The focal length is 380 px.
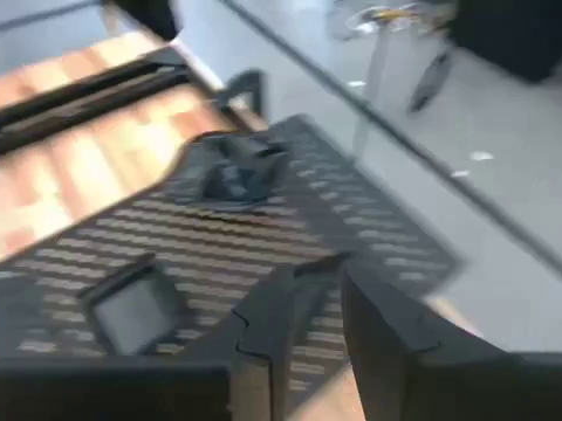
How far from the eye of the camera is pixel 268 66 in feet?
6.84

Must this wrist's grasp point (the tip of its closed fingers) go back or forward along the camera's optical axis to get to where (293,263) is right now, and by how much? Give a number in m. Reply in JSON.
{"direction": "forward", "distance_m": 0.190}

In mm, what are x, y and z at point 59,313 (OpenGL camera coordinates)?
(-156, -73, -267)

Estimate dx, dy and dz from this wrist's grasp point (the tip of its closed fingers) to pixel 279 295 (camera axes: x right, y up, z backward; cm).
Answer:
(-1.2, 0.1, 2.8)

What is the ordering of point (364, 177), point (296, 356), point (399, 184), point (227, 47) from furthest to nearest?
point (227, 47) > point (399, 184) > point (364, 177) > point (296, 356)

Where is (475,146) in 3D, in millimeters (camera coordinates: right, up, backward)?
(927, 303, -1790)

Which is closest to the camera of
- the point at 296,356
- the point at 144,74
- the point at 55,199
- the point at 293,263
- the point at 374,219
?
the point at 296,356

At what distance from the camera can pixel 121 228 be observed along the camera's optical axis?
30.9 centimetres

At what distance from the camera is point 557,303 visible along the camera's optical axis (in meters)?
1.34

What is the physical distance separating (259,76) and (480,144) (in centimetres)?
156.3

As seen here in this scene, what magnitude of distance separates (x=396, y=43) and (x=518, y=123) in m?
0.84

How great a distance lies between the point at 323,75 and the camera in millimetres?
2059

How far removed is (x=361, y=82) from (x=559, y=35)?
0.99 metres

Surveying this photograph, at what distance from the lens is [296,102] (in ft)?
6.29

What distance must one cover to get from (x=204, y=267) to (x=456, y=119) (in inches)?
75.68

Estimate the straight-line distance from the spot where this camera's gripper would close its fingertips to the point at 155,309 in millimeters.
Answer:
189

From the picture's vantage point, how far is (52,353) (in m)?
0.25

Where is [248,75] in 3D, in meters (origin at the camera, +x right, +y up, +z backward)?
(-0.048, 0.204, -0.575)

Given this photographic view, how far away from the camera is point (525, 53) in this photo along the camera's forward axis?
2.01 m

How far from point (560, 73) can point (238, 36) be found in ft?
6.17

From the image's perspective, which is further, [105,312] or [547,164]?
[547,164]

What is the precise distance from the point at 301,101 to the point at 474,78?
100.7cm

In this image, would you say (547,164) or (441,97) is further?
(441,97)

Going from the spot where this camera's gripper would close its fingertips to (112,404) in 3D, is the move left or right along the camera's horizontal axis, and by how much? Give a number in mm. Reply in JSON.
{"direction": "left", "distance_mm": 27}

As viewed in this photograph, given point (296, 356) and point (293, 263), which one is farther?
point (293, 263)

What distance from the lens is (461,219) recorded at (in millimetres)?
1538

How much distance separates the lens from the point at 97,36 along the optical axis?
214.8cm
